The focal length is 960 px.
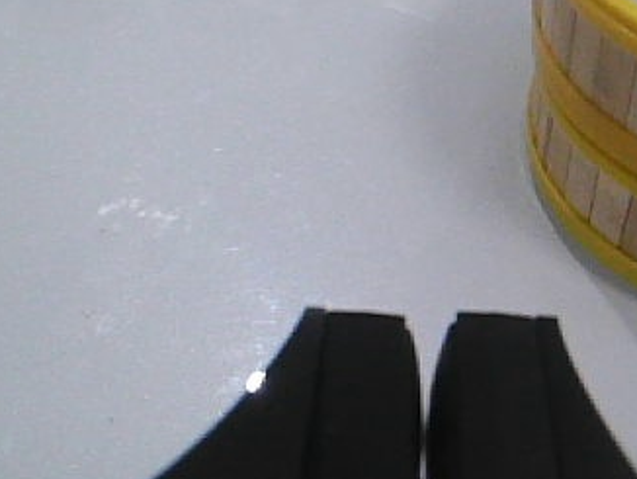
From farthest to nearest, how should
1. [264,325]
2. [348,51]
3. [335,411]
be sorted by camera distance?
1. [348,51]
2. [264,325]
3. [335,411]

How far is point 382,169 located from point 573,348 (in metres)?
0.131

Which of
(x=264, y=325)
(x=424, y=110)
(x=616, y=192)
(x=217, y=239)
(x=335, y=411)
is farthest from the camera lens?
(x=424, y=110)

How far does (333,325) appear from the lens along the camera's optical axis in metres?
0.107

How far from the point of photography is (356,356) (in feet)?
0.334

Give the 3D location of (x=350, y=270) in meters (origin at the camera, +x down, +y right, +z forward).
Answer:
(0.014, 0.014, 0.423)

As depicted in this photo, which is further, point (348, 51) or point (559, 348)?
point (348, 51)

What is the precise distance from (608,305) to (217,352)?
0.537 feet

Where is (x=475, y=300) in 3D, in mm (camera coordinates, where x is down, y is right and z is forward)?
(26, 67, 408)

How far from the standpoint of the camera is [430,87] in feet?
1.621

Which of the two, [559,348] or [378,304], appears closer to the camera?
[559,348]

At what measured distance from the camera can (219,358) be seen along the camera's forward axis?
40.0 cm

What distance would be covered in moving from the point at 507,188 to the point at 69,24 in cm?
26.7

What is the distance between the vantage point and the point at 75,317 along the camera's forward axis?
1.370ft

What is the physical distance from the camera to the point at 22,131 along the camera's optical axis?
0.492m

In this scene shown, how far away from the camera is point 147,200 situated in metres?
0.456

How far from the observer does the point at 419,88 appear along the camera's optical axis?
494 mm

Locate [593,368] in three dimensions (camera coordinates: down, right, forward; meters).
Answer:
(0.052, 0.110, 0.381)

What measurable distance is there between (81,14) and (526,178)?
0.893 ft

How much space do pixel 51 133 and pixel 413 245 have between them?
0.191m

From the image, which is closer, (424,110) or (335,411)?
(335,411)

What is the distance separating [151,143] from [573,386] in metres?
0.404

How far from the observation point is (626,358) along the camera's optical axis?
0.382m
